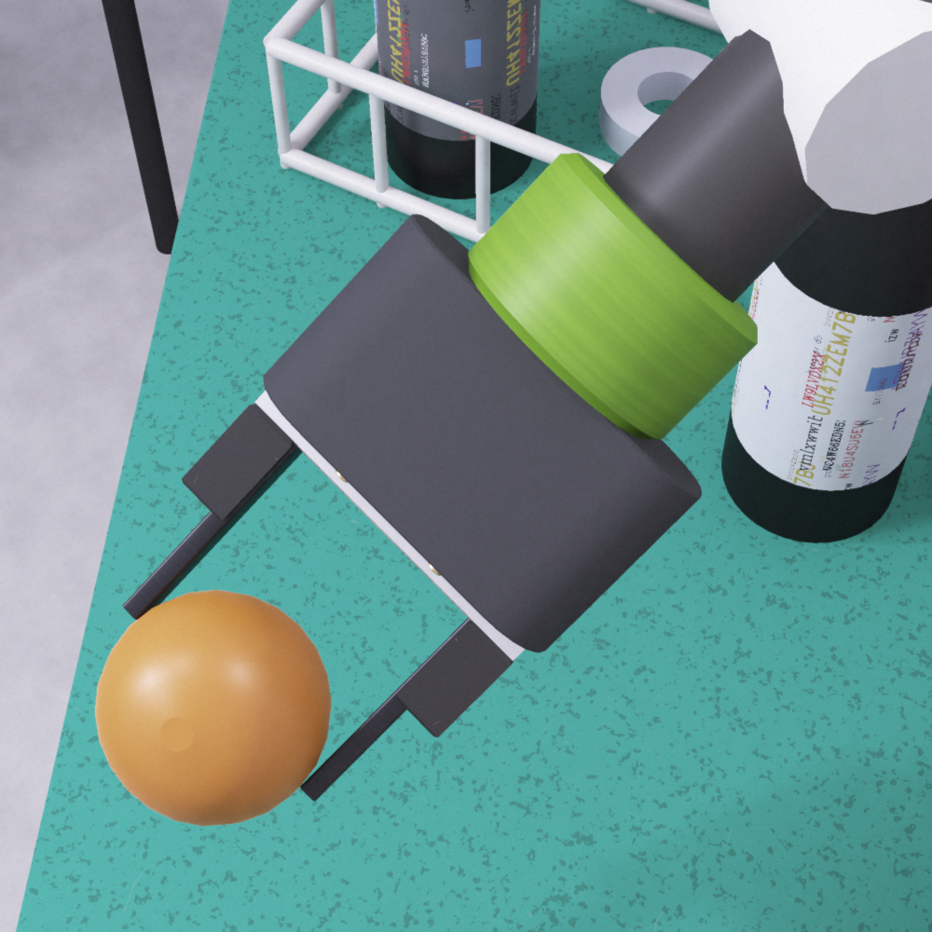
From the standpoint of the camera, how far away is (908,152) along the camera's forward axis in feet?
1.421

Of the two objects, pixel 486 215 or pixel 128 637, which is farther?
pixel 486 215

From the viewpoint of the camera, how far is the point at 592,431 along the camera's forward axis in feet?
1.465

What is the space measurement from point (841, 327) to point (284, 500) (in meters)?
0.258

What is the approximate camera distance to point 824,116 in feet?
1.357

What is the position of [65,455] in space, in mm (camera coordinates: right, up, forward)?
(-378, 10, 1691)

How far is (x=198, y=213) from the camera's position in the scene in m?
0.874

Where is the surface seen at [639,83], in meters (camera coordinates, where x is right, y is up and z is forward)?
(0.087, 0.191, 0.897)

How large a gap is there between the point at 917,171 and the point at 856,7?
0.048 meters

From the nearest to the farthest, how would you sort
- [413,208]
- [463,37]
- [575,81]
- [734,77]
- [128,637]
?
[734,77] < [128,637] < [463,37] < [413,208] < [575,81]

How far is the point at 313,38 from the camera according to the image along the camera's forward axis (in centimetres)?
94.5

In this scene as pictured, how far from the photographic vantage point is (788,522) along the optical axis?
2.475ft

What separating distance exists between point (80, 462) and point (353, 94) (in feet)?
2.772

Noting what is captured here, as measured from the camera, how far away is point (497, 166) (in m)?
0.866

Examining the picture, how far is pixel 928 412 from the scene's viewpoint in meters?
0.802

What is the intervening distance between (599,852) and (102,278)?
1.255 metres

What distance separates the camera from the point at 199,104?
6.429 ft

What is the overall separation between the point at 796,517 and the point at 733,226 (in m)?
0.333

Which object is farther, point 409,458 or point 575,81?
point 575,81

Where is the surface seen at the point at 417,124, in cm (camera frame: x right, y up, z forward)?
(-2.3, 16.1, 84.4)

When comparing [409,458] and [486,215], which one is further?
[486,215]

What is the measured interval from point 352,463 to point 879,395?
0.947 ft

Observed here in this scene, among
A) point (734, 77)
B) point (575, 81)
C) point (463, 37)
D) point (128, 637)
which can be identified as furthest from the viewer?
point (575, 81)
